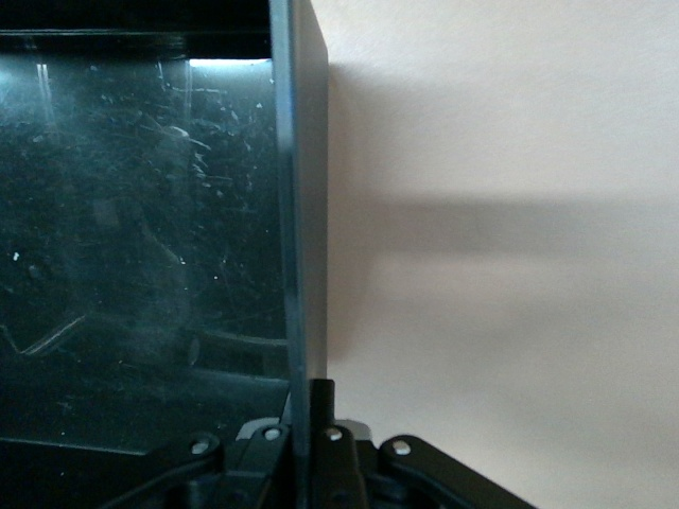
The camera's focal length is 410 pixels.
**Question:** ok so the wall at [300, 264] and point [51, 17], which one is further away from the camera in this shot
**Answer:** Point [51, 17] lies farther out.

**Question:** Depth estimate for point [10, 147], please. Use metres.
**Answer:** About 0.183 metres.

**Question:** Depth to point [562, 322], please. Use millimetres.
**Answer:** That's 225 millimetres.

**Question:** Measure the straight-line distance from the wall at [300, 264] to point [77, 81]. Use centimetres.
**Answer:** Just about 14.8 centimetres.

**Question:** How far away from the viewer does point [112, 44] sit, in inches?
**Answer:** Close to 6.5 inches.

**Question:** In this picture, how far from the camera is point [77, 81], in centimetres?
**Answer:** That's 17.1 centimetres.

